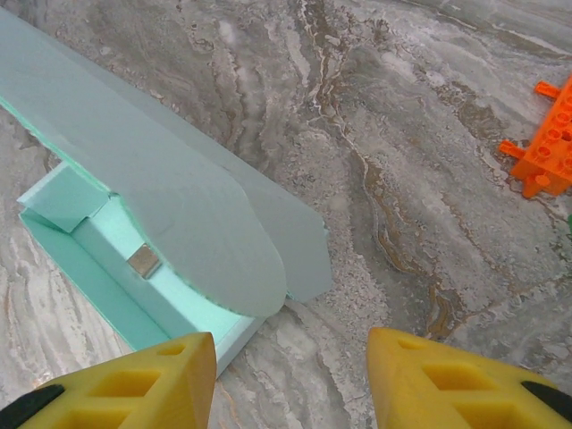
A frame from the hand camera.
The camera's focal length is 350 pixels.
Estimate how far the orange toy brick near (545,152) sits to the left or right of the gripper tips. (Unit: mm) right: 162 mm
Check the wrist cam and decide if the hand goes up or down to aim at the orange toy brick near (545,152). up
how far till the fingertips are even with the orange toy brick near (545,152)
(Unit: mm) 143 mm
